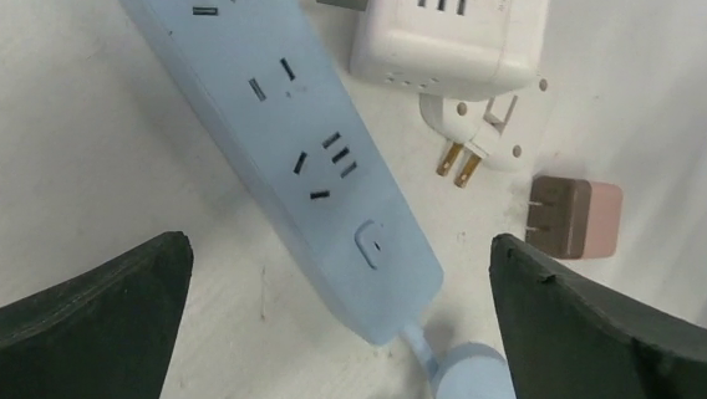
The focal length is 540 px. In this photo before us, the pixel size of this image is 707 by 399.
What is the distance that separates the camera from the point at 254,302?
0.690 ft

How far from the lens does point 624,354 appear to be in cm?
7.6

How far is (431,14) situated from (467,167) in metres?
0.102

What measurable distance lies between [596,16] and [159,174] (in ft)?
0.824

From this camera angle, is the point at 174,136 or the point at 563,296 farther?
the point at 174,136

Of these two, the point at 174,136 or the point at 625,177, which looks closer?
the point at 174,136

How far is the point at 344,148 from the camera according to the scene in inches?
7.51

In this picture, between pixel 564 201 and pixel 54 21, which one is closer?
pixel 54 21

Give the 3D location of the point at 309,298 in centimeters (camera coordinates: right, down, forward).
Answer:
(-1.8, 4.1, 22.3)

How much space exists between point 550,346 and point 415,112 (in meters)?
0.151

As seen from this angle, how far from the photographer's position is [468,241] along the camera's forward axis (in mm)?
266

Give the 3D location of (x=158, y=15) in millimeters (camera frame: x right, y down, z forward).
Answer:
(-56, -53, 153)

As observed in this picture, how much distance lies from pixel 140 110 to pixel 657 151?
31.6 centimetres

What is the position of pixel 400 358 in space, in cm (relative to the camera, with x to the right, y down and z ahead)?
(2.2, 7.4, 25.2)

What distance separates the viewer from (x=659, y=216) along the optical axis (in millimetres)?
354

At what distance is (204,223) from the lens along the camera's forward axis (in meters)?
0.196

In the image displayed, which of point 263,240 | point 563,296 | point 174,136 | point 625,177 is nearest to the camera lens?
point 563,296

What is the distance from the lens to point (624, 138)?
1.064 feet

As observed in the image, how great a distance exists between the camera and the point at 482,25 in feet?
0.550

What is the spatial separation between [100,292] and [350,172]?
108 millimetres

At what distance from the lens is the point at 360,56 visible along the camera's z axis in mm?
183

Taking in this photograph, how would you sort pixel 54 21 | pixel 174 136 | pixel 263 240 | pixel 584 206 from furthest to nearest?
pixel 584 206 → pixel 263 240 → pixel 174 136 → pixel 54 21

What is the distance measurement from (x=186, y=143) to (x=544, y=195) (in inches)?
7.13
